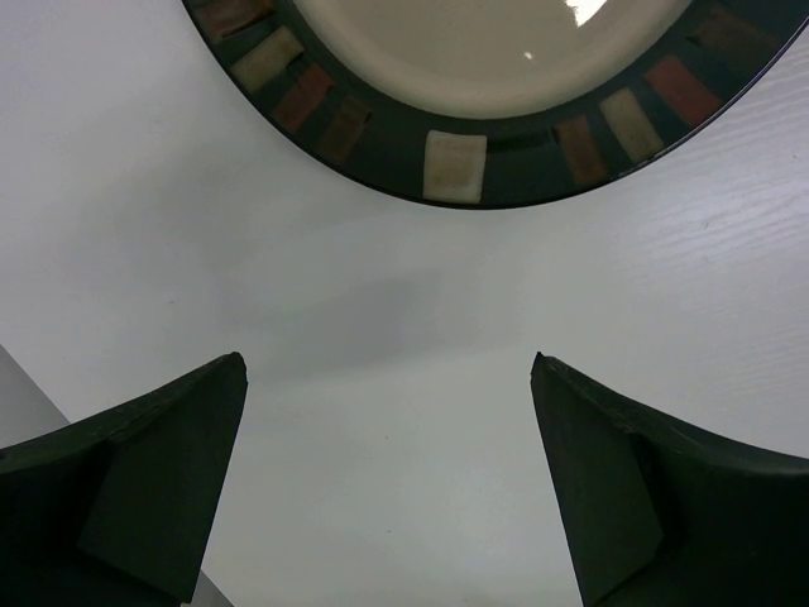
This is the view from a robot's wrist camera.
Query: How far should I advance the hand so its fingertips are level with the striped plate at (455, 167)? (Unit: cm) Digits only.
Result: 8.4
Query: Measure the sideways offset of the striped plate at (455, 167) from the jaws. (Unit: cm) Digits only. Count left as positive.
Result: -2.6
